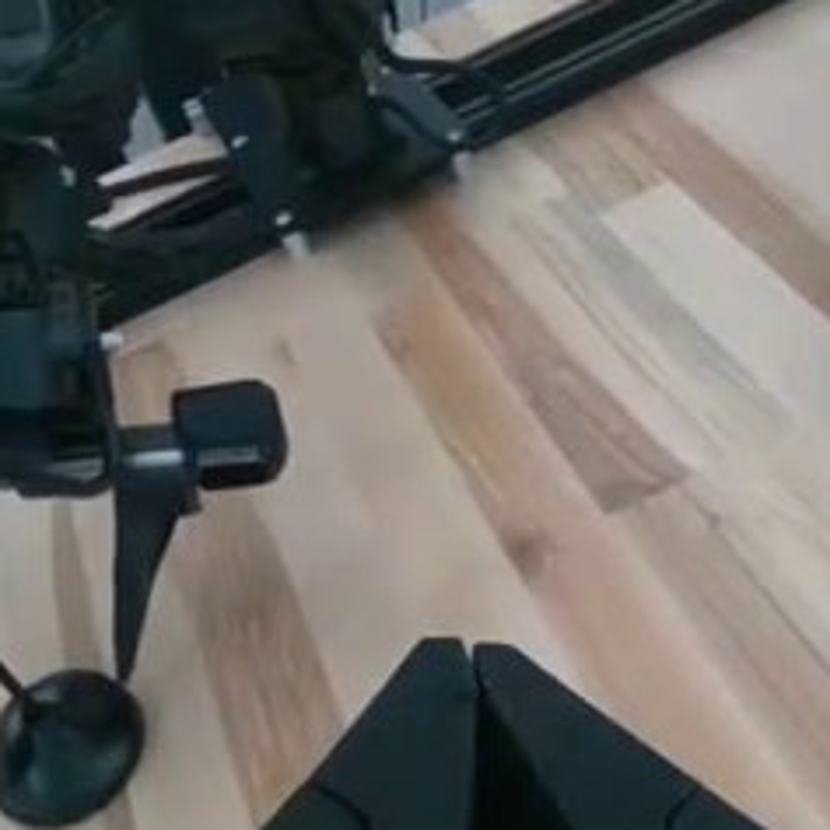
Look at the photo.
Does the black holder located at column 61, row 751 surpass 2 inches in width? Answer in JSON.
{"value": true}
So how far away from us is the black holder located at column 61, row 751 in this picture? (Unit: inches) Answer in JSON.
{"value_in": 18.3}
